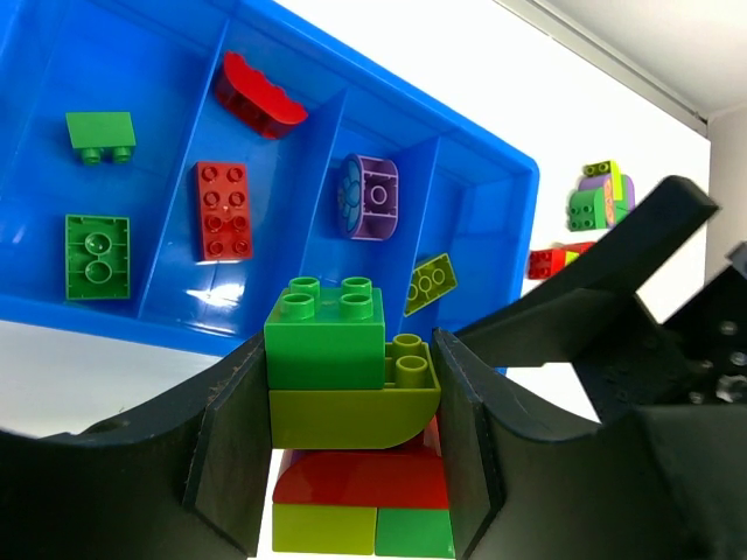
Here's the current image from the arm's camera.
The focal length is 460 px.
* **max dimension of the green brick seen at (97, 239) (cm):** 5
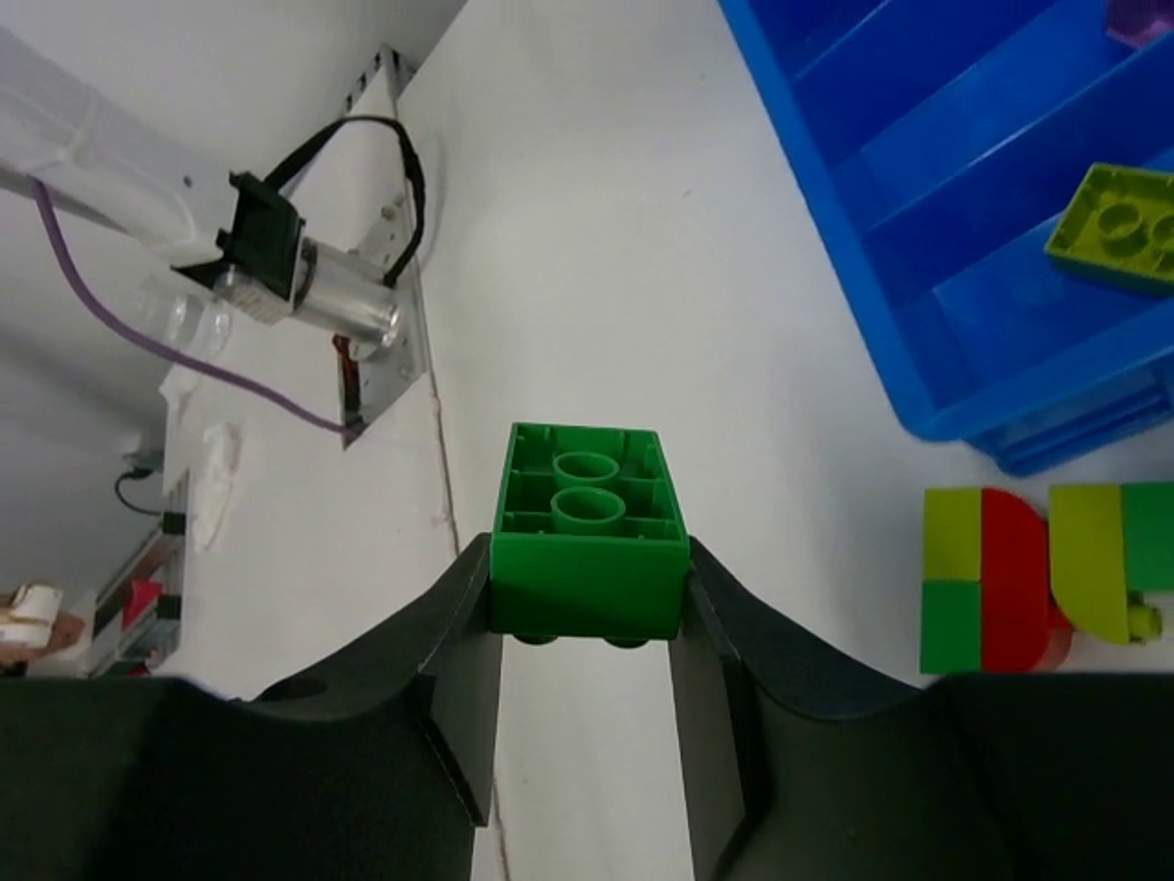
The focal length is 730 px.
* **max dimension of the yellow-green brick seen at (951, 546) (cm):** 3
